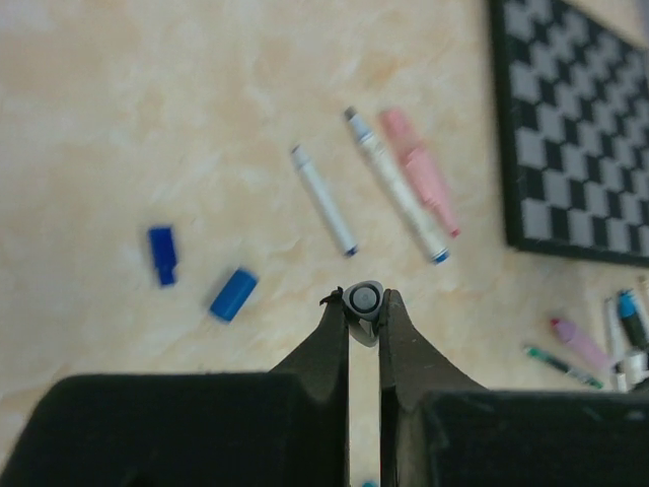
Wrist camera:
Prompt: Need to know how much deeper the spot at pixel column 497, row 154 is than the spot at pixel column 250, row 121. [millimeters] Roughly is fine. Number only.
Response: 113

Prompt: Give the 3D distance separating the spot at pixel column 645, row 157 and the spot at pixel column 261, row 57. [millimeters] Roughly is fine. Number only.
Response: 497

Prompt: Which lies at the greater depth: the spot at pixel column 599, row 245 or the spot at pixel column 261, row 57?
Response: spot at pixel column 599, row 245

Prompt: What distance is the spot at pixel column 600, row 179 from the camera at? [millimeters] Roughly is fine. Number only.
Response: 458

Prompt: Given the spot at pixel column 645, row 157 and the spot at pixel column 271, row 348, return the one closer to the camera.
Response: spot at pixel column 271, row 348

